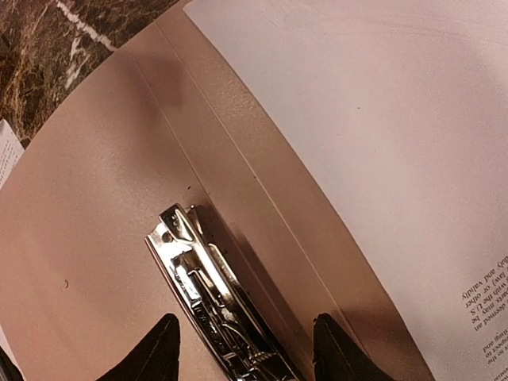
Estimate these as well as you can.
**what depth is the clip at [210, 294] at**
4 in

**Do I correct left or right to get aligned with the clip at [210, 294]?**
Left

